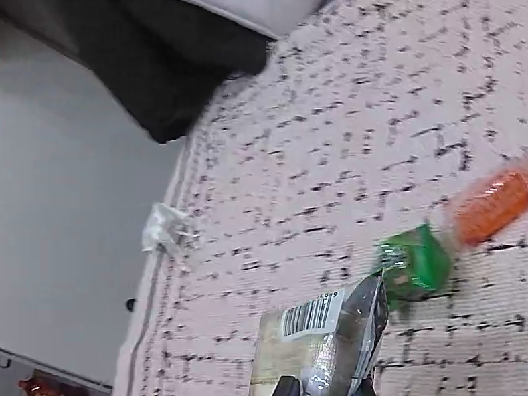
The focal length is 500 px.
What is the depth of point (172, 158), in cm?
162.3
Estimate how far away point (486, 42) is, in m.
0.305
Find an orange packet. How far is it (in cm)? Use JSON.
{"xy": [496, 201], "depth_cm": 24.4}
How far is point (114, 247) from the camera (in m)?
1.467
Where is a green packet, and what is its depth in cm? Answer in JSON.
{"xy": [414, 264], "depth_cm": 25.1}
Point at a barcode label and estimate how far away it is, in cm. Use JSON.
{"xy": [318, 315], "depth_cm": 14.6}
